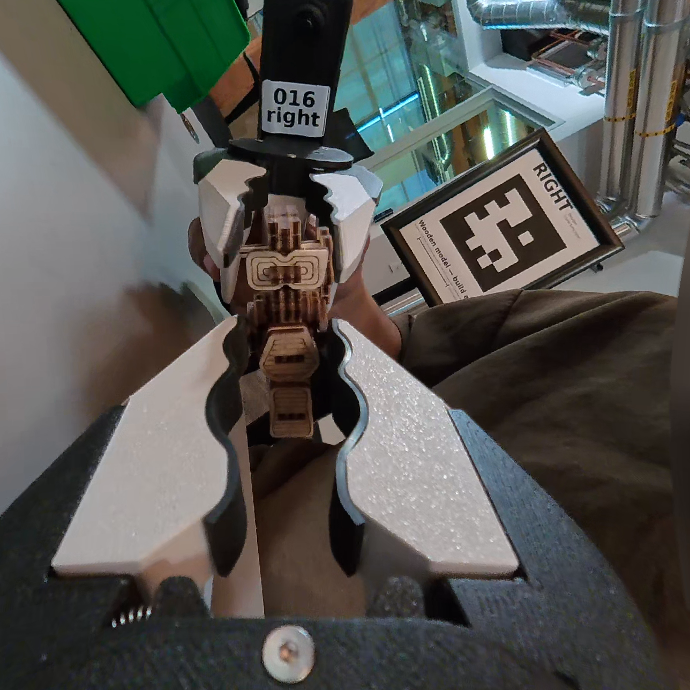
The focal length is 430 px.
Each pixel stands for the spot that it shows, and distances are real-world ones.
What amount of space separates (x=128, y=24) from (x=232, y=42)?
0.070 metres

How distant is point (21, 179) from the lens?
0.157 meters

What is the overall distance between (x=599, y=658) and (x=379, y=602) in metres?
0.027

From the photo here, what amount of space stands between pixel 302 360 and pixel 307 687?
9.4 cm

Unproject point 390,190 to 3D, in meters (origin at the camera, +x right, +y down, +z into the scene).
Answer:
(0.456, -1.748, 5.098)

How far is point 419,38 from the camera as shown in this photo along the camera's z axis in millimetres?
5093

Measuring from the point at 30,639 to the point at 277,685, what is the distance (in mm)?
32

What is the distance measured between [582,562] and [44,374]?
0.145m

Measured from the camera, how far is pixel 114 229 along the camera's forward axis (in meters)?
0.211

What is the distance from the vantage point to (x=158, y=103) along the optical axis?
39.5 centimetres

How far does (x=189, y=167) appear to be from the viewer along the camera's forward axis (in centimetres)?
39.9

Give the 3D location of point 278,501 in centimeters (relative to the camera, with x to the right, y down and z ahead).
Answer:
(-4.9, 11.2, 29.7)

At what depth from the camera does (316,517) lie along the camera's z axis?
0.288m

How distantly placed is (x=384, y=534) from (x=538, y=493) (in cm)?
2.9

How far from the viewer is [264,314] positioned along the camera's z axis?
134mm

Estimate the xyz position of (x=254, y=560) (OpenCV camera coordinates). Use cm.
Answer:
(-4.4, 10.2, 19.6)

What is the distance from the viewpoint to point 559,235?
0.782 metres

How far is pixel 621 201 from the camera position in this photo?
3.050 m
